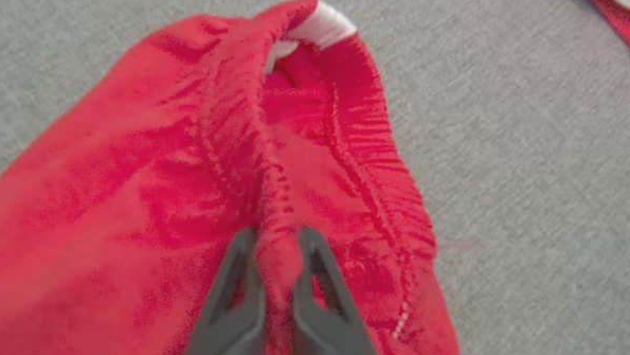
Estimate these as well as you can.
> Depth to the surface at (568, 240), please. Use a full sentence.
Relative to the camera, the surface at (568, 240) sits at a depth of 180 mm.
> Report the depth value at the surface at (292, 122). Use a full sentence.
Looking through the camera, the surface at (292, 122) is about 156 mm away.
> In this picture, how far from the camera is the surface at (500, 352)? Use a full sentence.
From the viewpoint of this photo, the surface at (500, 352) is 157 mm away.
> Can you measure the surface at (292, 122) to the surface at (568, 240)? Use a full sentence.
The direct distance between the surface at (292, 122) and the surface at (568, 240) works out to 104 mm.
